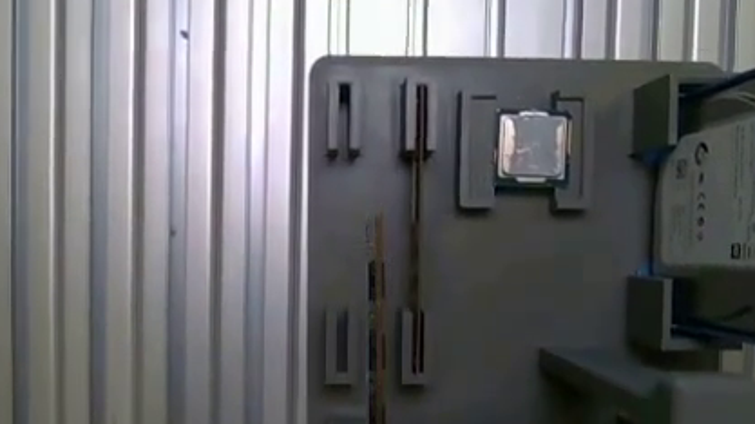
Determine the physical width of the processor chip seen at (533, 136). (Unit: millimetres)
Answer:
35 millimetres
